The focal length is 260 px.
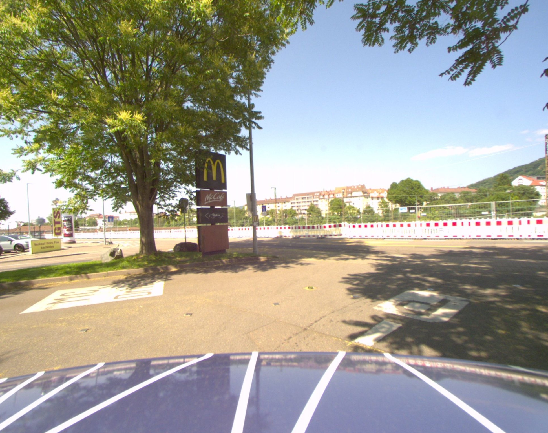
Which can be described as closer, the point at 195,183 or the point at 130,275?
the point at 130,275

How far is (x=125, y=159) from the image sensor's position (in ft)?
29.6

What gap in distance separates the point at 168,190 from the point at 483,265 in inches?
425

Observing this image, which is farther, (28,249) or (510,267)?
(28,249)

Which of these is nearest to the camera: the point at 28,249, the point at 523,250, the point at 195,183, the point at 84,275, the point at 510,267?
the point at 84,275

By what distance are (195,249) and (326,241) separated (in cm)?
982

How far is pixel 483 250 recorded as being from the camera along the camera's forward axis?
11550 mm

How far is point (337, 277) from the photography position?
23.0 feet

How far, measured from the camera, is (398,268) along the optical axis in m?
8.19

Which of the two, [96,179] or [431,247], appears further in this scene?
[431,247]

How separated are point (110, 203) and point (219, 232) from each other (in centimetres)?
571

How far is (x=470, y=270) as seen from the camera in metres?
7.70

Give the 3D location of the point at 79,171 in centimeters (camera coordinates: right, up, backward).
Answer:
(-716, 164, -891)

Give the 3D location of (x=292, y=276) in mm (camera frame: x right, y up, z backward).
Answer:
(481, -1712, -7325)

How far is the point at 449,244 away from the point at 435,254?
3.32 meters

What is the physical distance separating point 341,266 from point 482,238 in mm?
10182

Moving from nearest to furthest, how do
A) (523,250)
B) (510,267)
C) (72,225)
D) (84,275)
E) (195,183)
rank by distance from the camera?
1. (84,275)
2. (510,267)
3. (195,183)
4. (523,250)
5. (72,225)

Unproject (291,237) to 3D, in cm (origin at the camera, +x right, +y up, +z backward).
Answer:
(128, -174, -2118)

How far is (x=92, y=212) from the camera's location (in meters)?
11.1

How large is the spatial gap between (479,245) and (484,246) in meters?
0.38

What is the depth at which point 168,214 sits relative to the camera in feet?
36.3

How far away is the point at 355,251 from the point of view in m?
13.4

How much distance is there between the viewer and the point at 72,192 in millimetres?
11986
